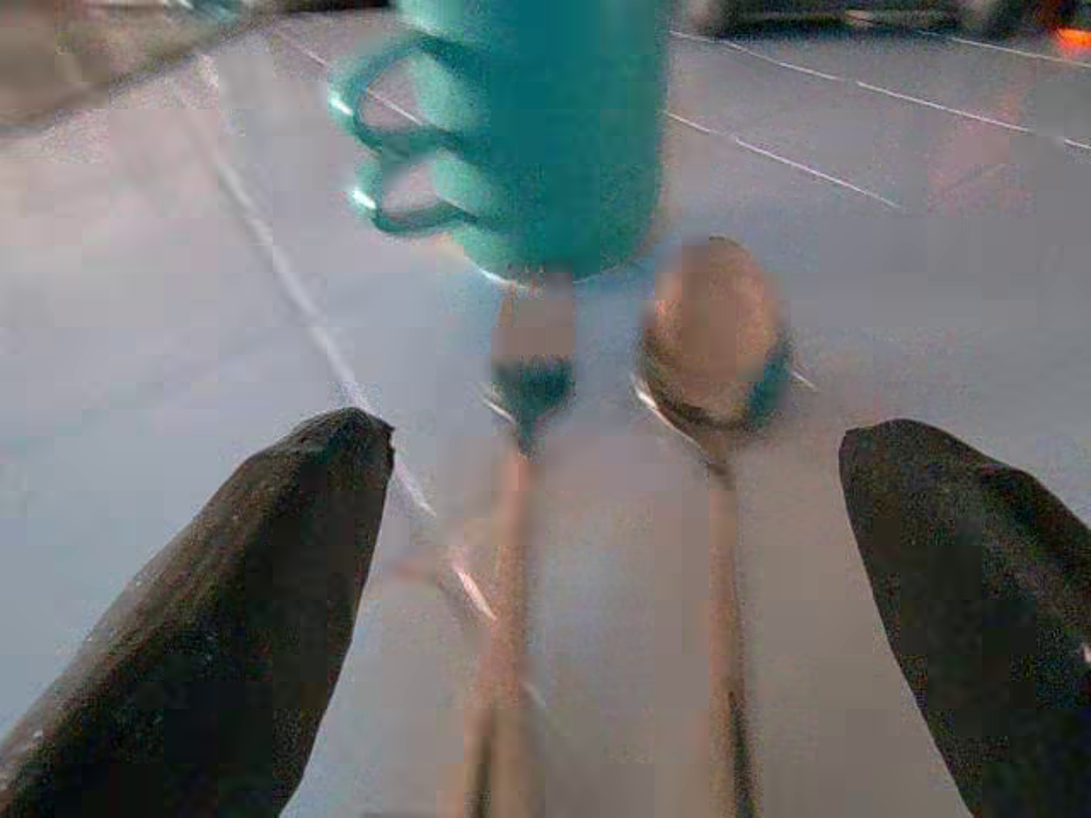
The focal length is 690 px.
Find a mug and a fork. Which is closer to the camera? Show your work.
Mug: pixel (539, 92), depth ≈ 18.3 cm
Fork: pixel (536, 322), depth ≈ 21.0 cm
Compare the depths: 18.3 < 21.0
Closer: mug
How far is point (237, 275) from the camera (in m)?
0.260
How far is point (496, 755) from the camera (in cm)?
11.7
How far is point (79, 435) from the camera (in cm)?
19.3
